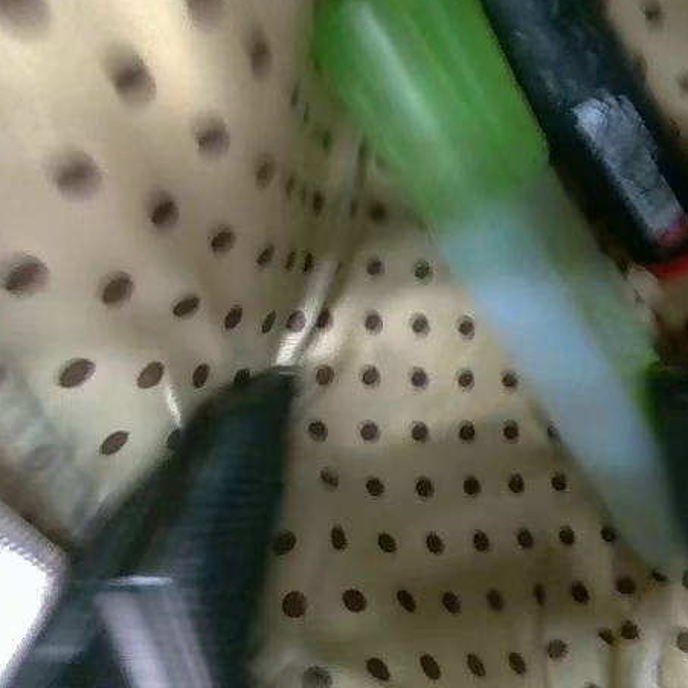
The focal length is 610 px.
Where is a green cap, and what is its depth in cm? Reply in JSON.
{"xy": [406, 51], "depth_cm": 9.0}
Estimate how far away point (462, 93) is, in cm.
9.2
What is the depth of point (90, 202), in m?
0.07
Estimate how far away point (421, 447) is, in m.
0.12
